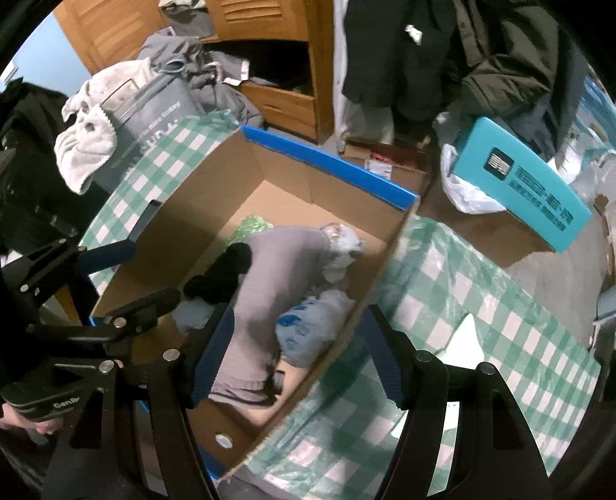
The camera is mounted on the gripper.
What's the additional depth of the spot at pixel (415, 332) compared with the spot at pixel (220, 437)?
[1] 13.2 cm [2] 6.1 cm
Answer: 2
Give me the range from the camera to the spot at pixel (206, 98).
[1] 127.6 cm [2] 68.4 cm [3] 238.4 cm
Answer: 2
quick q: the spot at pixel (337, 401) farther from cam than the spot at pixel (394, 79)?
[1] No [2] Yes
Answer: 1
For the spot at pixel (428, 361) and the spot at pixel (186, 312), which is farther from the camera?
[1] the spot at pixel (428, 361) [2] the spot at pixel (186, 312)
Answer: 2
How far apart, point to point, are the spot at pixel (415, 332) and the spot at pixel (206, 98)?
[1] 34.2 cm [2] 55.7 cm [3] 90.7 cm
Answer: 3
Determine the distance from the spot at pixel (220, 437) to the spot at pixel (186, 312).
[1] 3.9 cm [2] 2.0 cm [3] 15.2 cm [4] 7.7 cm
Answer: 3
